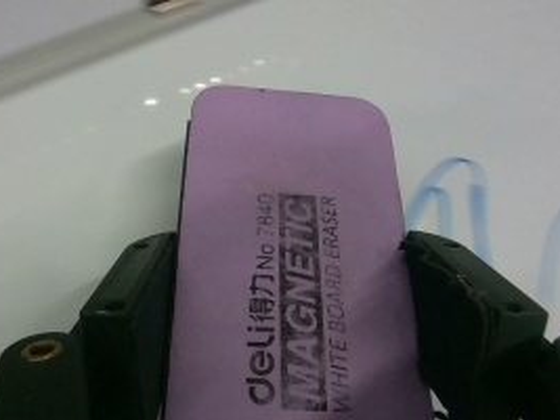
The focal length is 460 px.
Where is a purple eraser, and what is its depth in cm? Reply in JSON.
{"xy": [298, 410], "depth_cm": 7.7}
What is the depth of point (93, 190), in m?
0.136
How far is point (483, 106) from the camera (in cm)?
15.9
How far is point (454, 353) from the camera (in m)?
0.074
